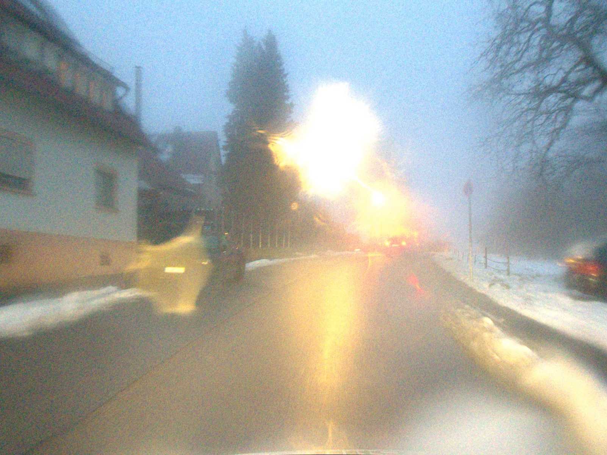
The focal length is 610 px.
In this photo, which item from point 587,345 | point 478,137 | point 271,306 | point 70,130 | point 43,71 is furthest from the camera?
point 70,130

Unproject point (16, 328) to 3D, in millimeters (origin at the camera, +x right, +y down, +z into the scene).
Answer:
(-4157, 1398, 9077)

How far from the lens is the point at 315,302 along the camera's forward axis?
43.5ft

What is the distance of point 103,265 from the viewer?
1955 cm

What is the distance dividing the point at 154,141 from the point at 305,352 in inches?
639

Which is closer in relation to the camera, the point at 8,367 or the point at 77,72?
the point at 8,367

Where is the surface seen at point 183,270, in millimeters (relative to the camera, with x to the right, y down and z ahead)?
(-3147, 1087, 16188)

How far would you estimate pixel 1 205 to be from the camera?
14.6 meters

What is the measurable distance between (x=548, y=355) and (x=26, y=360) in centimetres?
587

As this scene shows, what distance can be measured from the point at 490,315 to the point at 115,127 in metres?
13.8

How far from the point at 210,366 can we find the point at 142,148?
54.5 feet

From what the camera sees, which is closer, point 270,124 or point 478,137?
point 478,137

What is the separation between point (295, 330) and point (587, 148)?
11.9 m

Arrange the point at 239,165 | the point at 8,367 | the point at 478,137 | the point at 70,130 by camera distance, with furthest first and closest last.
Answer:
1. the point at 239,165
2. the point at 70,130
3. the point at 478,137
4. the point at 8,367

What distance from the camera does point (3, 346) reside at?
802 cm

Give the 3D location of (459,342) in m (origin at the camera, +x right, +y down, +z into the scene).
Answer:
(2.20, 1.54, 8.55)

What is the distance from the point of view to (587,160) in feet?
51.7

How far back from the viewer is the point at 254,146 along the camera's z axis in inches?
1698

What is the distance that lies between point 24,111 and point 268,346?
35.7 feet

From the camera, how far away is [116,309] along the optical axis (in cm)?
1189

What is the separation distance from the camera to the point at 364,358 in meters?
7.23

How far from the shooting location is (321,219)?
213ft

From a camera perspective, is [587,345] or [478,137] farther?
[478,137]
